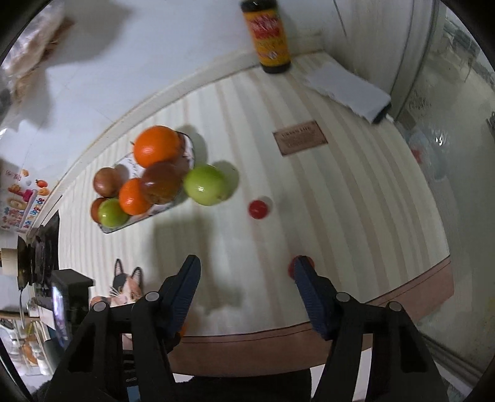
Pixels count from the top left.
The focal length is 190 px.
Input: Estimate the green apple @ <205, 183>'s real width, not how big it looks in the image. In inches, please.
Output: Probably around 2.2 inches.
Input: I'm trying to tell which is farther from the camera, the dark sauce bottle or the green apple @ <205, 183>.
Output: The dark sauce bottle, I'd say.
